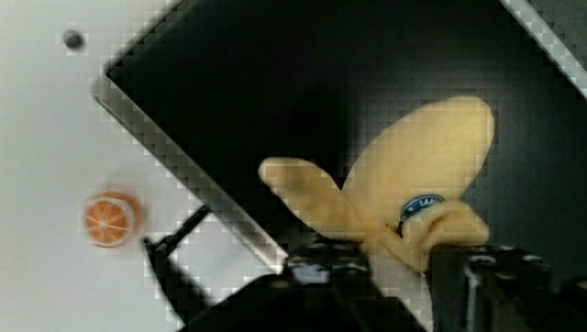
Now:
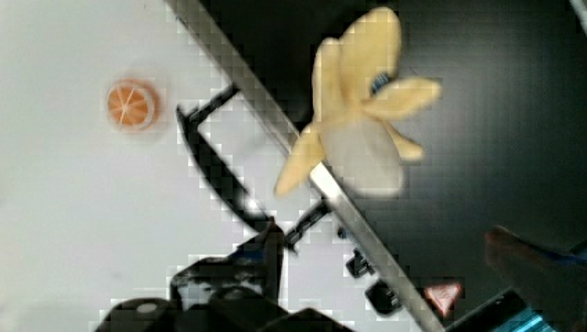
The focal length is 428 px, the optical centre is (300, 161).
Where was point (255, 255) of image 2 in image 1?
on the gripper
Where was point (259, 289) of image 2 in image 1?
on the gripper
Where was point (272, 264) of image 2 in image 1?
on the gripper
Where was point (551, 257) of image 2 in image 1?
on the gripper
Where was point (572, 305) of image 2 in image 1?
on the gripper
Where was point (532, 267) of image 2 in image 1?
on the gripper
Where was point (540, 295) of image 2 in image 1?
on the gripper
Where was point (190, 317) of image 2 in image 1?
on the gripper
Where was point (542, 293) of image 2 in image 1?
on the gripper
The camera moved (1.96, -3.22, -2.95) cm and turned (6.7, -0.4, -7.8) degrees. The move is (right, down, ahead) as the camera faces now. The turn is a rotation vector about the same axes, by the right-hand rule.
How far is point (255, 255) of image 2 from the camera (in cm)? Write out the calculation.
Match in image 1: it moves with the camera, so can't triangulate
Estimated depth ≈ 12.8 cm
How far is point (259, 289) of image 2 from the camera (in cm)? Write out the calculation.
Match in image 1: it moves with the camera, so can't triangulate
Estimated depth ≈ 11.1 cm
